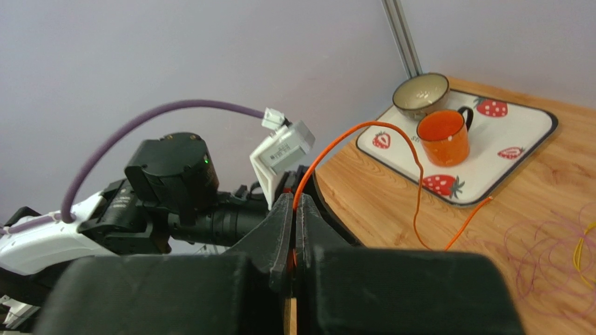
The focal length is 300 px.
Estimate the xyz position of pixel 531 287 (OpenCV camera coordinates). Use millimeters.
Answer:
(339, 174, 425)

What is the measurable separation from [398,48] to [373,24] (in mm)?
113

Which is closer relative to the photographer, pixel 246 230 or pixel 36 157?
pixel 246 230

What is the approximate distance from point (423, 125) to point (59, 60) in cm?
71.3

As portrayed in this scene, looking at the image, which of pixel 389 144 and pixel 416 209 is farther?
pixel 389 144

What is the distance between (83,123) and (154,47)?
8.41 inches

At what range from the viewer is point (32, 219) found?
36.5cm

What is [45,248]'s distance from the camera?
13.43 inches

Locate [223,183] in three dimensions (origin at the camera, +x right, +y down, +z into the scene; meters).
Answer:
(-0.188, 0.044, 0.797)

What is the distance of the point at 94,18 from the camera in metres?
0.55

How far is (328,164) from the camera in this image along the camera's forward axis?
827mm

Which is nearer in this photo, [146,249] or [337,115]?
[146,249]

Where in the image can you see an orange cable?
(355, 128)

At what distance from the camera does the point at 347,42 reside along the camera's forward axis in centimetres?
77.3

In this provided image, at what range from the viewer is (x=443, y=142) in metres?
0.56

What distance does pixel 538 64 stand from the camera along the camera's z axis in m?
0.57

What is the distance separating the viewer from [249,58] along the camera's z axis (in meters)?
0.69

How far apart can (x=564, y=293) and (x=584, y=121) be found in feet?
1.07
